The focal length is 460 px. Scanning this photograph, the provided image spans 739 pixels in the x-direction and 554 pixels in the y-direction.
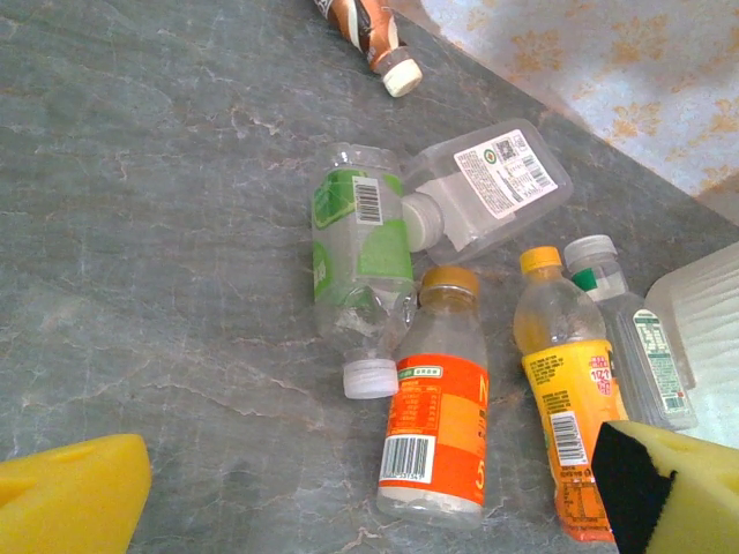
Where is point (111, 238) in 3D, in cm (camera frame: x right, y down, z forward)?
(-15.0, -2.4, 26.8)

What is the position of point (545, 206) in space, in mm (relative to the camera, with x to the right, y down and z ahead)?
(144, -57, 359)

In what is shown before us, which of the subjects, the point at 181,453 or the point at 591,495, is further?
the point at 591,495

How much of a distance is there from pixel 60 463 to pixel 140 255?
215 millimetres

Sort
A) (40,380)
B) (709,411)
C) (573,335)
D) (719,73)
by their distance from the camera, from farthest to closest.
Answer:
(719,73) → (709,411) → (573,335) → (40,380)

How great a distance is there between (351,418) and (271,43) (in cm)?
30.6

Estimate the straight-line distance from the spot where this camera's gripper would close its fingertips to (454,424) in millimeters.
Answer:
166

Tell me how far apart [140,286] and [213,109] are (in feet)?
0.477

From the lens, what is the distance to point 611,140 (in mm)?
533

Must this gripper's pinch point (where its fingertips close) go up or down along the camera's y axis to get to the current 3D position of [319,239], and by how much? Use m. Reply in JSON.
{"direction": "up", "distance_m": 0.059}

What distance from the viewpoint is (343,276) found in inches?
10.37

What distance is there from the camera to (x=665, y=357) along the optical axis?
0.340 meters

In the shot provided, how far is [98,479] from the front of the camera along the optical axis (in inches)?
3.14

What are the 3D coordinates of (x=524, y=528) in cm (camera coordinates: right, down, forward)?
(11.0, 17.0, 30.7)

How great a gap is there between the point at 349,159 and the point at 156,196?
0.125m

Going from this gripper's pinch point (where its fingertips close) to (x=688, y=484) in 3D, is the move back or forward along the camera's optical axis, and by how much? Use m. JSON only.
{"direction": "back", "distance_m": 0.028}

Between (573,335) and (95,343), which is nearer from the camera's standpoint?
(95,343)

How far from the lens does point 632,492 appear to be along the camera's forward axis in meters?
0.080

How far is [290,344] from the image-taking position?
0.946 feet

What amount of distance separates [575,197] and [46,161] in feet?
1.491

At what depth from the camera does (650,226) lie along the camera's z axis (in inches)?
19.87

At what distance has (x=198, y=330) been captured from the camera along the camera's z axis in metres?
0.269

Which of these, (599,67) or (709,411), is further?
(599,67)

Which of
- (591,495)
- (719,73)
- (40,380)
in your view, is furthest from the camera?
(719,73)

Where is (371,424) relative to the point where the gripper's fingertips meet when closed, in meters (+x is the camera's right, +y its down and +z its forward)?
(0.004, 0.059, 0.197)

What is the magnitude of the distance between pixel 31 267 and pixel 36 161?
0.224 feet

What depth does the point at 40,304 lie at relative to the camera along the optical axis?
0.241 meters
